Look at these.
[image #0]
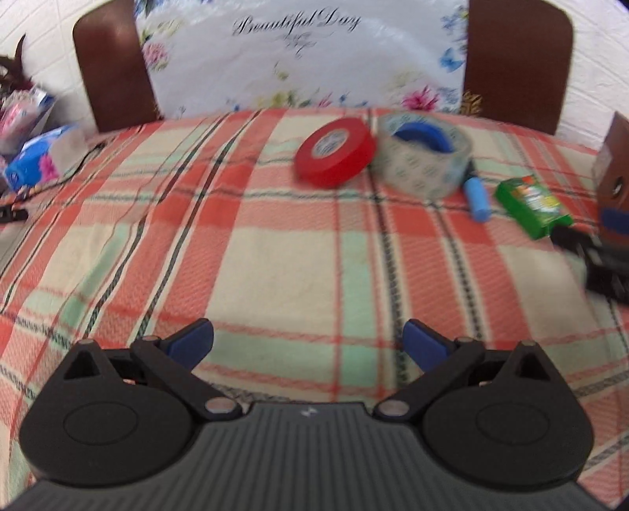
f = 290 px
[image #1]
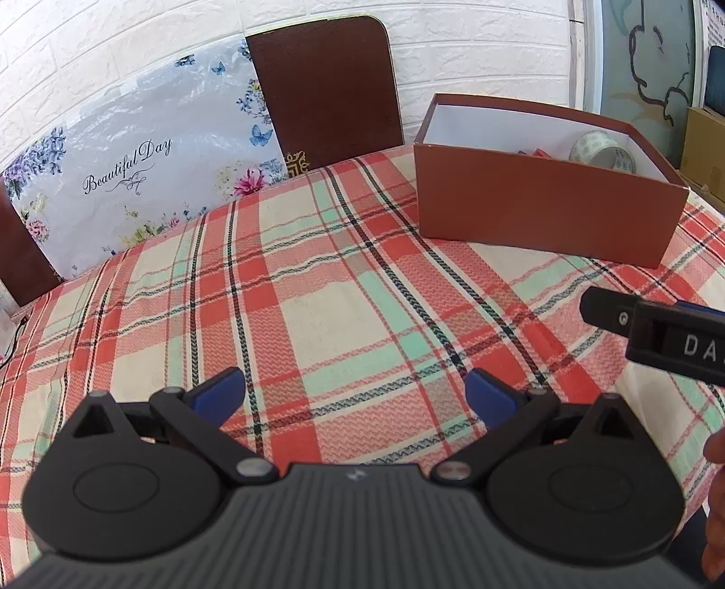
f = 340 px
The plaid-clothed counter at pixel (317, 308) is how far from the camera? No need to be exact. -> ~11 inches
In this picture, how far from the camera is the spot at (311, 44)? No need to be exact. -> ~15 inches
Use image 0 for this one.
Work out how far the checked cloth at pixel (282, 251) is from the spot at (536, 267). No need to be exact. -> ~7 inches
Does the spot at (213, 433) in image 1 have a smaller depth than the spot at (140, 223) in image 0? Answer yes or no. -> yes
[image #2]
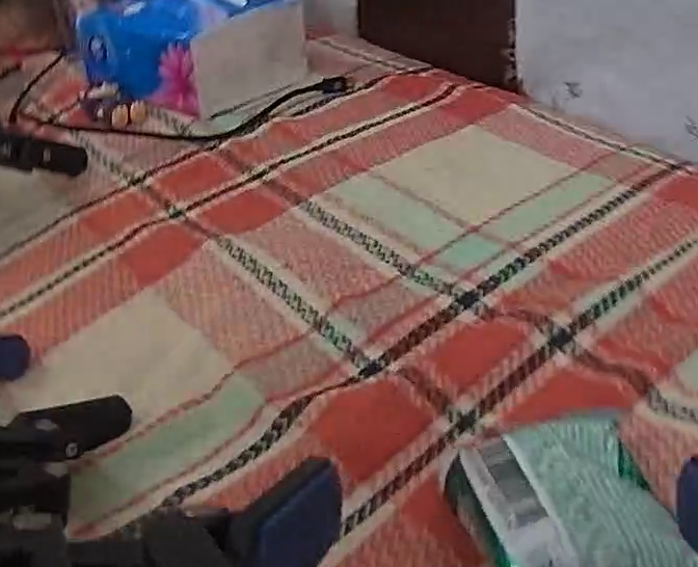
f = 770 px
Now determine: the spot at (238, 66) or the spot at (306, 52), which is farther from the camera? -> the spot at (306, 52)
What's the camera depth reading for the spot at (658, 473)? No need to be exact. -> ~8 inches
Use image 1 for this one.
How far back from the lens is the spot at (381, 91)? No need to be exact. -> ~18 inches
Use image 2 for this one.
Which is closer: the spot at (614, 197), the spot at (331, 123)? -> the spot at (614, 197)
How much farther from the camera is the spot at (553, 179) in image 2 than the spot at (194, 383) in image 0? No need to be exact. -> 11 inches
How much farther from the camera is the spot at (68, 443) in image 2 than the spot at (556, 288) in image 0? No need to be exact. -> 3 inches
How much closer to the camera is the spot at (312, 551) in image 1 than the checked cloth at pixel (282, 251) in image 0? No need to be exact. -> 6 inches
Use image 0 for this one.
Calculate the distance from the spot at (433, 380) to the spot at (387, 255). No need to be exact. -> ~5 inches
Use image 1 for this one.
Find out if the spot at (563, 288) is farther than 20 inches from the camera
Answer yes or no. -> no
